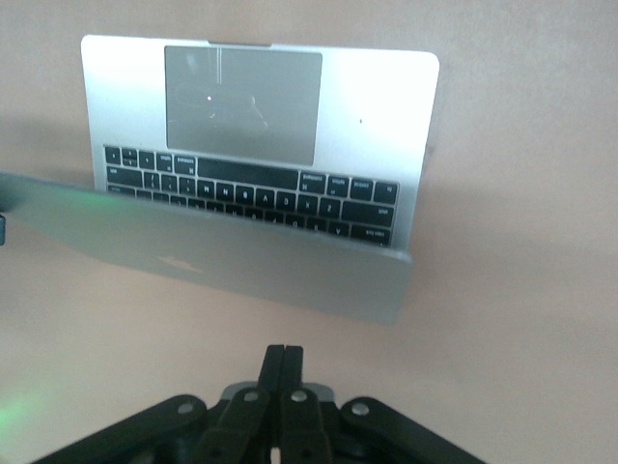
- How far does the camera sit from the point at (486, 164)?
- About 27.4 centimetres
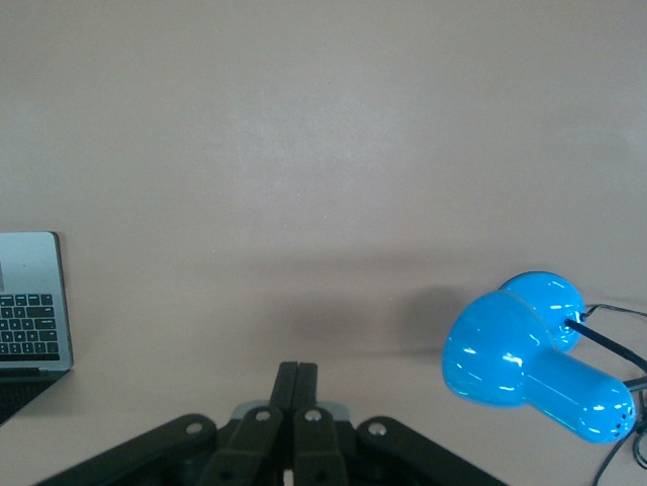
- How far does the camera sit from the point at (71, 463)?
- About 61.5 centimetres
